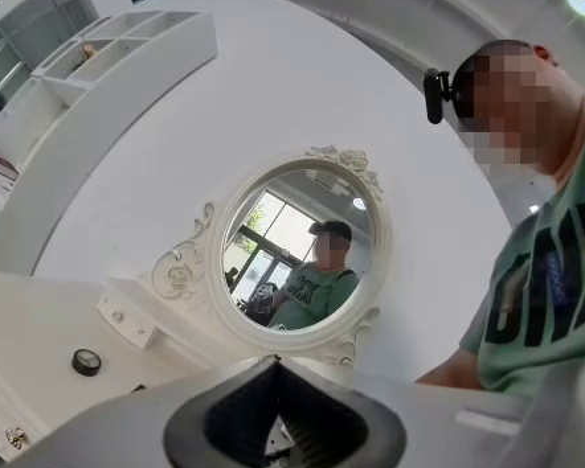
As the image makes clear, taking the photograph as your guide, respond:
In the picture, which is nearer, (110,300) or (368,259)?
(110,300)

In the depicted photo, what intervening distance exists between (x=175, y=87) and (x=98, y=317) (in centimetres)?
99.1

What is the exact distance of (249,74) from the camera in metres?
0.823

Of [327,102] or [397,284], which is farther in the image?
[327,102]

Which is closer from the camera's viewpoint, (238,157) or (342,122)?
(238,157)

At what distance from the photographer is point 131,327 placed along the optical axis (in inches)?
13.56

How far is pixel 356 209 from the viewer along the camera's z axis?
70.1cm

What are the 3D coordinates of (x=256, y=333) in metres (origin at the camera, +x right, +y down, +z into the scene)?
(-0.097, 0.274, 0.497)

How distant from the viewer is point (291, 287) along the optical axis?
0.594 metres

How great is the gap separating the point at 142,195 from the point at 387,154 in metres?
0.941

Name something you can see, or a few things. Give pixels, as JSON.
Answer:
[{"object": "round compact", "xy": [85, 364]}, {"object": "mirror", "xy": [303, 261]}]

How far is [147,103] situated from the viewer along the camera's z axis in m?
0.680

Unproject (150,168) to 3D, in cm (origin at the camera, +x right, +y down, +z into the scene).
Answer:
(-50.4, -25.2, 61.1)

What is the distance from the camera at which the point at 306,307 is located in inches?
22.51

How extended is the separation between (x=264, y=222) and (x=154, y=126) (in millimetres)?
626

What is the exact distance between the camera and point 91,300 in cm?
34.9

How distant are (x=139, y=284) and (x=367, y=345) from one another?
0.718 m

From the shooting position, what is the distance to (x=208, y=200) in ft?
1.958
